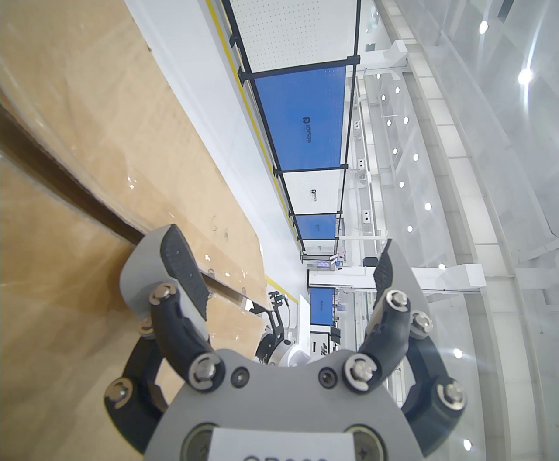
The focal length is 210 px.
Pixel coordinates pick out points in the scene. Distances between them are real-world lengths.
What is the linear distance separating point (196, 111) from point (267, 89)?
3.634ft

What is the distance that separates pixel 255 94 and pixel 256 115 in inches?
10.51

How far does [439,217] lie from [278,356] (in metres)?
6.917

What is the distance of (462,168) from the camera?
495.1cm

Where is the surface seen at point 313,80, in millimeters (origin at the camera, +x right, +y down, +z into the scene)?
(283, -1512, 2055)

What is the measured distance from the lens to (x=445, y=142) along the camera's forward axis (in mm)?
5237

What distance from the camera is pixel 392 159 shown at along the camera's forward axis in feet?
23.954

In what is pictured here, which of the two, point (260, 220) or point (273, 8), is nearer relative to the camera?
point (273, 8)

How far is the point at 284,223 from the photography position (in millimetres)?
3959

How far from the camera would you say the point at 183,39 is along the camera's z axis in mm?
1222

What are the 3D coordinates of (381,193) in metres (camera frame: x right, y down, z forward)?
(3.345, -1.271, 7.173)

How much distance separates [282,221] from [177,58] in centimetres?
284.4

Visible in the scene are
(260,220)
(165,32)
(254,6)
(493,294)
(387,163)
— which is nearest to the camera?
(165,32)

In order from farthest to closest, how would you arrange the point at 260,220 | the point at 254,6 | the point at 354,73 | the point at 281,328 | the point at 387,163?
the point at 387,163 > the point at 260,220 > the point at 354,73 > the point at 254,6 > the point at 281,328

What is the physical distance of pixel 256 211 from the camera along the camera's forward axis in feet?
8.338

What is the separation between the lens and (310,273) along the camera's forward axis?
21.691 ft

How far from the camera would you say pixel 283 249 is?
3.906 m

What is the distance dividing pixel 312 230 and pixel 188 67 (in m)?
4.106

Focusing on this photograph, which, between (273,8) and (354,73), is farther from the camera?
(354,73)

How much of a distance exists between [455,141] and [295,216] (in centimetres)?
470.0

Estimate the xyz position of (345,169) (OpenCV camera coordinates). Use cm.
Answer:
(92.3, -92.5, 316.4)

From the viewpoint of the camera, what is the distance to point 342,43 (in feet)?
5.719

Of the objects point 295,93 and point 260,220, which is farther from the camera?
point 260,220
